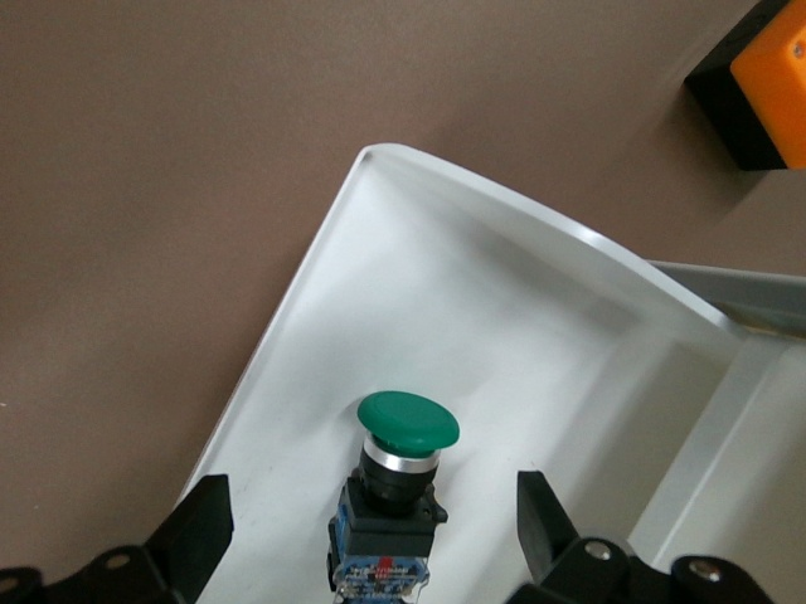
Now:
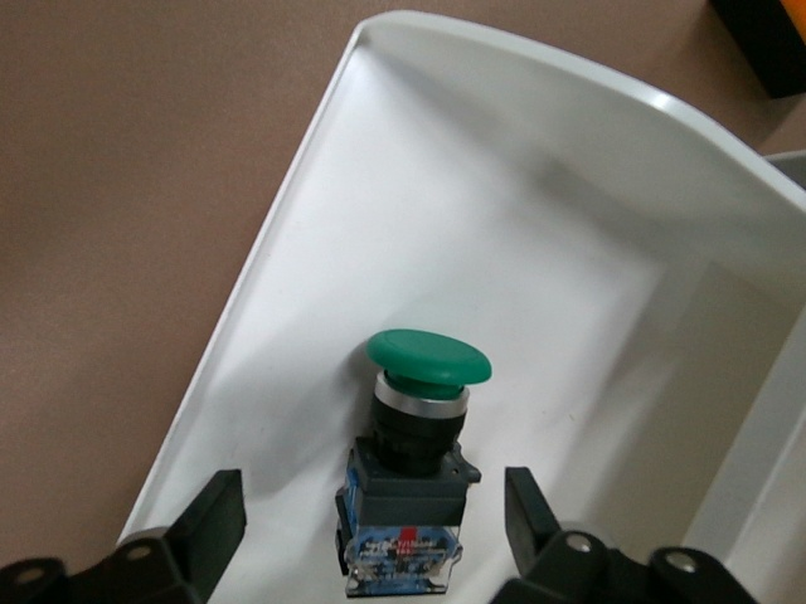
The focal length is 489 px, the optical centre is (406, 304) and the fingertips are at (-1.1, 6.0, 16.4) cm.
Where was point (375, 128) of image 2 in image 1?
[375, 227]
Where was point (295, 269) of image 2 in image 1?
[304, 341]
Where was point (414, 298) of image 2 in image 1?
[405, 364]
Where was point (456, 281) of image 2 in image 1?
[439, 351]
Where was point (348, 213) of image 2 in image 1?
[350, 296]
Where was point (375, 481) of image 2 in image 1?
[360, 519]
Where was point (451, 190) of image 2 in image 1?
[439, 279]
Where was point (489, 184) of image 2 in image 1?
[470, 272]
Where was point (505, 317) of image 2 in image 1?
[480, 380]
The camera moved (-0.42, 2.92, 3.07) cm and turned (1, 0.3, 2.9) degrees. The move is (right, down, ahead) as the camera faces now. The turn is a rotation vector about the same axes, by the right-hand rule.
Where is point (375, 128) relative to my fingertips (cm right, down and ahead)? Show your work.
Match in image 1: (375, 227)
Lens distortion: small
With the camera's turn undone = (375, 227) rotated by (-1, -0.3, -2.9) degrees = (369, 237)
Parallax in y = 237 - 128 = 109 px
Pixels from centre = 237 - 304 = -67 px
Depth = (focal length * move down - pixels from centre * move ahead) / parallax = (489 * 2.92 - (-67) * 3.07) / 109 = (1427.88 - (-205.69)) / 109 = 1633.57 / 109 = 15.0 cm
Right of the camera = (x - centre x) * depth / focal length = (375 - 406) * 15.0 / 489 = -1.0 cm
Down from the camera = (y - centre y) * depth / focal length = (128 - 304) * 15.0 / 489 = -5.4 cm
Offset = (right, down, depth) - fingertips = (-1.0, -5.4, 15.0) - (-1.1, 6.0, 16.4) = (0.1, -11.4, -1.4) cm
Is that point where the fingertips would close? no
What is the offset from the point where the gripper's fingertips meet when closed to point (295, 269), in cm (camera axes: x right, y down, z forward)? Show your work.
Match in image 1: (304, 341)
Lens distortion: small
With the camera's turn undone = (304, 341) rotated by (-1, -0.3, -2.9) degrees = (303, 355)
Parallax in y = 355 - 269 = 86 px
Pixels from centre = 355 - 304 = 51 px
Depth = (focal length * move down - pixels from centre * move ahead) / parallax = (489 * 2.92 - 51 * 3.07) / 86 = (1427.88 - 156.57) / 86 = 1271.31 / 86 = 14.8 cm
Right of the camera = (x - centre x) * depth / focal length = (295 - 406) * 14.8 / 489 = -3.4 cm
Down from the camera = (y - centre y) * depth / focal length = (269 - 304) * 14.8 / 489 = -1.1 cm
Offset = (right, down, depth) - fingertips = (-3.4, -1.1, 14.8) - (-1.1, 6.0, 16.4) = (-2.3, -7.1, -1.6) cm
Is that point where the fingertips would close? no
